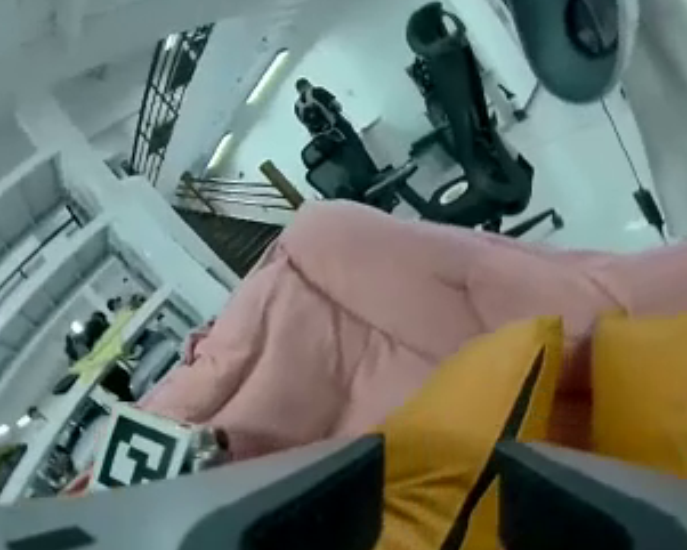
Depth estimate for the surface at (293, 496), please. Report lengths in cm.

About 7 cm

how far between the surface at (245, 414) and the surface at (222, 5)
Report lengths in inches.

About 139 in

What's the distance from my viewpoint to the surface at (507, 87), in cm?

About 335 cm

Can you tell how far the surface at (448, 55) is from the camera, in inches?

About 40 in

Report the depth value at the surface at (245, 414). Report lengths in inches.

About 17 in

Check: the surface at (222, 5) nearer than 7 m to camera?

Yes

